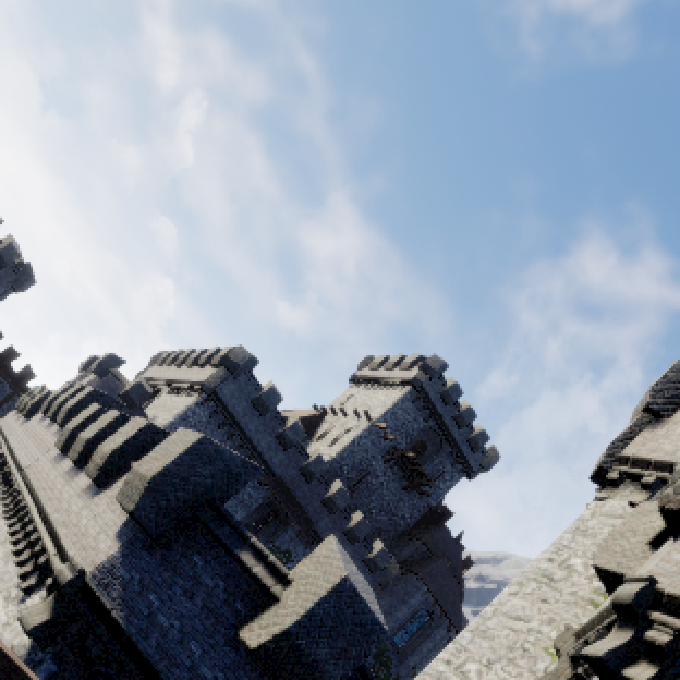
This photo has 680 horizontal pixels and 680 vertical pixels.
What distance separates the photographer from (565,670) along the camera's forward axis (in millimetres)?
12335

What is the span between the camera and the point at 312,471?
48.1m

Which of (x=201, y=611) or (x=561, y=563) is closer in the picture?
(x=201, y=611)

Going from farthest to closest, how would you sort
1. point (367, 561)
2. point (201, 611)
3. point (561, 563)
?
point (367, 561) > point (561, 563) > point (201, 611)

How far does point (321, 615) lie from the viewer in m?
9.89

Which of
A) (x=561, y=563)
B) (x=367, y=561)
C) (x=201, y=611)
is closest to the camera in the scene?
(x=201, y=611)

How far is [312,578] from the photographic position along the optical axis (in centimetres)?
1046

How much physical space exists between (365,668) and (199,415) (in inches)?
1403

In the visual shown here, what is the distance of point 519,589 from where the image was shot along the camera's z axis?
55.8 ft

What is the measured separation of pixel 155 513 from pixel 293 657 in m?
3.27

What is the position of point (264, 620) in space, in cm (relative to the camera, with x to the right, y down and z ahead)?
(-116, 431, 1010)

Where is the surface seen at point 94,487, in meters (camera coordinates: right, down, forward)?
(-5.59, 3.33, 14.84)

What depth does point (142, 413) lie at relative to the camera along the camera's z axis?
4754 centimetres

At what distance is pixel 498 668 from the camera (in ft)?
49.6

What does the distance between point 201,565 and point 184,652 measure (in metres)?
1.45

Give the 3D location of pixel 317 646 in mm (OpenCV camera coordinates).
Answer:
(-348, 4572, 9835)

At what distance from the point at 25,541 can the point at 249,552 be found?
7.86 meters

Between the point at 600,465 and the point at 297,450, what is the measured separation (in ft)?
102

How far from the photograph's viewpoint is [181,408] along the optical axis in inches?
1774

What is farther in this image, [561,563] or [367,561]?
[367,561]

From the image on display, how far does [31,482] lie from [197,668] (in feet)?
36.9

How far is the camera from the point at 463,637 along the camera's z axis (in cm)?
1648
